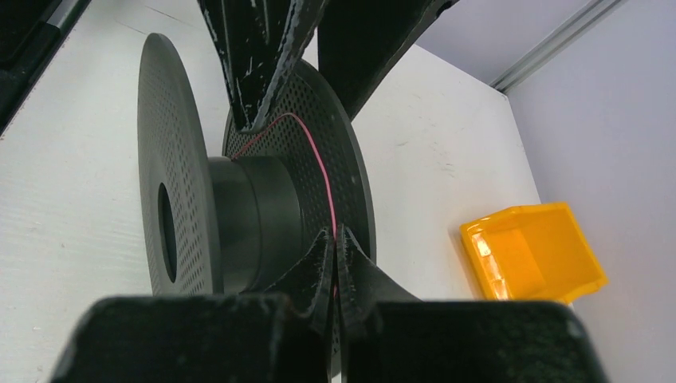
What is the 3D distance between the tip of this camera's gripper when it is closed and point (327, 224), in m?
0.015

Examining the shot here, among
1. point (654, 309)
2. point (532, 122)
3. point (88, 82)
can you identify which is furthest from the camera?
point (532, 122)

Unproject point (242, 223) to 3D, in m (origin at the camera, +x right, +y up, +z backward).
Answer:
(-0.046, -0.014, -0.165)

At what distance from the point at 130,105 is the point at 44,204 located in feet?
0.369

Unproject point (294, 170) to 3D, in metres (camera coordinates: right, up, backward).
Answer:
(-0.023, 0.013, -0.179)

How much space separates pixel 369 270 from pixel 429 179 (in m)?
0.403

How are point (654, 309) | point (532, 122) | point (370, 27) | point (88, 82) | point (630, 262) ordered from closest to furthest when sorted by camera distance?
1. point (370, 27)
2. point (88, 82)
3. point (654, 309)
4. point (630, 262)
5. point (532, 122)

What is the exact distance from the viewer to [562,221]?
477mm

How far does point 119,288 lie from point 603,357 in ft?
1.969

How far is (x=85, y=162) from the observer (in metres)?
0.274

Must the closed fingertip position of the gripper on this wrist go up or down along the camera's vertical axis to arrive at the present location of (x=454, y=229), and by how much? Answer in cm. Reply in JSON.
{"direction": "down", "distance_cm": 2.9}

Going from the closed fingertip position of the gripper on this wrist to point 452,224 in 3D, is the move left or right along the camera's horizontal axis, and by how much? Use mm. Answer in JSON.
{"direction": "right", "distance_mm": 154}

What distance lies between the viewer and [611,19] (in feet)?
1.968

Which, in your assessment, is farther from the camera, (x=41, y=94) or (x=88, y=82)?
(x=88, y=82)

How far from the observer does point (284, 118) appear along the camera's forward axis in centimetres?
18.0

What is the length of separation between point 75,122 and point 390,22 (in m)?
0.273

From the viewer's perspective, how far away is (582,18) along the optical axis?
633mm

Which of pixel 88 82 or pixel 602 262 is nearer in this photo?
pixel 88 82

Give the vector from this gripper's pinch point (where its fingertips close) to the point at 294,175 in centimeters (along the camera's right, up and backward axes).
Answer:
(-2.2, 2.7, -3.0)

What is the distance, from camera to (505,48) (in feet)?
2.302

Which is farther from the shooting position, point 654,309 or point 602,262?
point 602,262

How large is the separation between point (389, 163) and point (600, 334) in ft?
1.295

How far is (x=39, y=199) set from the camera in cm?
24.8

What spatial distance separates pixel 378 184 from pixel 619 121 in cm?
43.2

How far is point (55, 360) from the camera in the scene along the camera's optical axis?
21.5 centimetres

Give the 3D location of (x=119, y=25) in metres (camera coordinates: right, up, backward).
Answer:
(-0.221, 0.170, -0.345)

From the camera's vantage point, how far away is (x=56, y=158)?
0.266 metres
